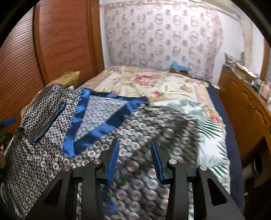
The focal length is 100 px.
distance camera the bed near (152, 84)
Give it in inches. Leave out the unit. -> 39.9
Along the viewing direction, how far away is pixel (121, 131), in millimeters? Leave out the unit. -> 232
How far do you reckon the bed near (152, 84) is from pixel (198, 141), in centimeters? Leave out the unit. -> 89.0
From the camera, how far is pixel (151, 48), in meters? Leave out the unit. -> 1.648
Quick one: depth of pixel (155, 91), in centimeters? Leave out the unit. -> 91.0
